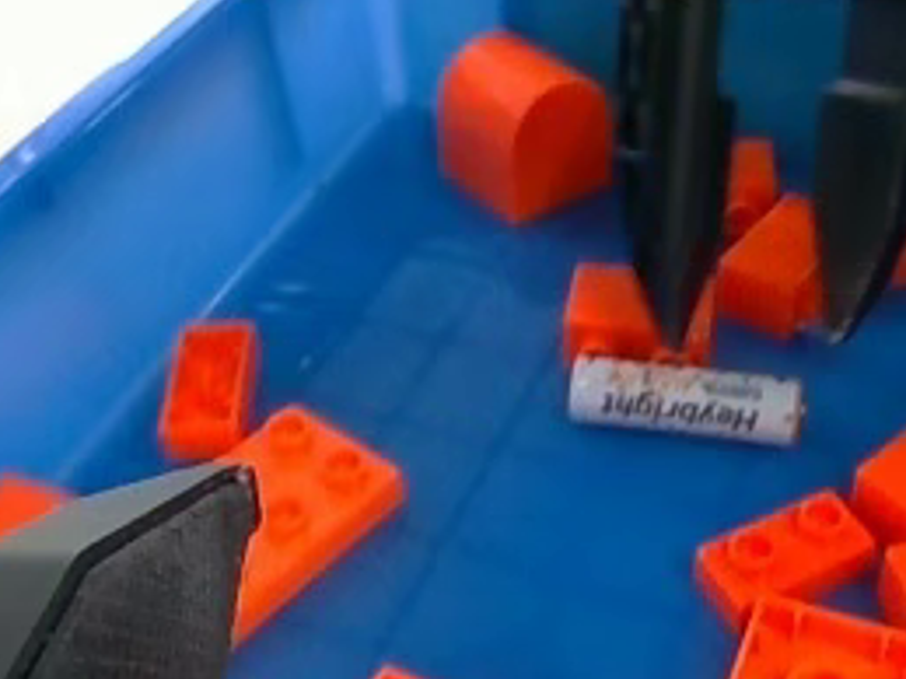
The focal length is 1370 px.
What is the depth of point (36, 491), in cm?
25.4
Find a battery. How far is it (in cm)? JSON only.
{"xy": [610, 393], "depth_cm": 27.4}
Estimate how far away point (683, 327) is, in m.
0.273
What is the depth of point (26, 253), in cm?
25.2
